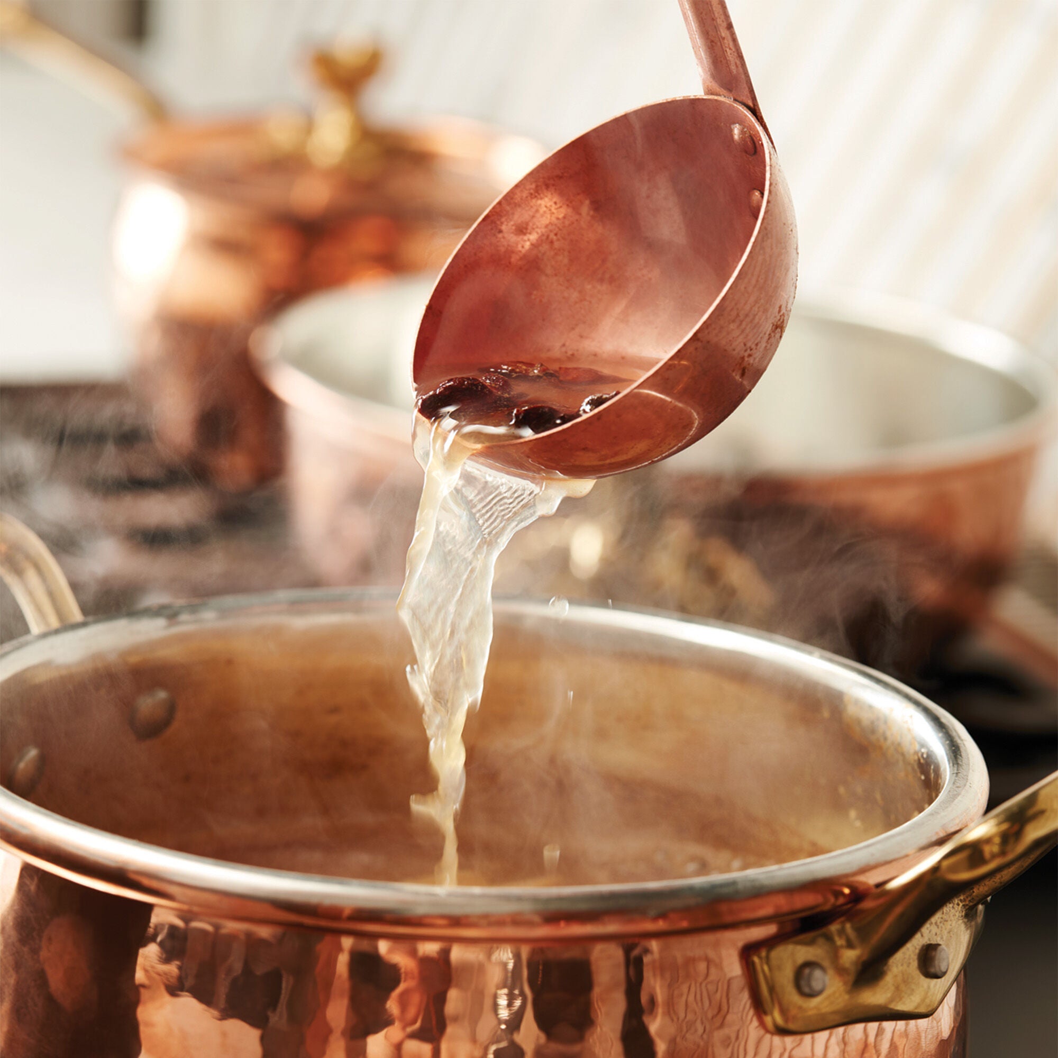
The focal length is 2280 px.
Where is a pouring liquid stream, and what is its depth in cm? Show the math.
Position in the image: (460, 590)
Endpoints: (439, 882), (464, 387)
Apparent size = √((464 - 439)² + (882 - 387)²) = 496 px
Physical size ≈ 12.6 cm
Distance = focal length · physical size / apparent size = 2280 · 12.6 / 496 = 57.9 cm
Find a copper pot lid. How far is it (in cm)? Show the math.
Position in the image: (335, 154)
Endpoints: (126, 148), (535, 161)
Apparent size = √((535 - 126)² + (161 - 148)²) = 409 px
Physical size ≈ 17.4 cm
Distance = focal length · physical size / apparent size = 2280 · 17.4 / 409 = 97.0 cm
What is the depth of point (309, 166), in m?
0.953
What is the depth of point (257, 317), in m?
0.909
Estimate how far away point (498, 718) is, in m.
0.590
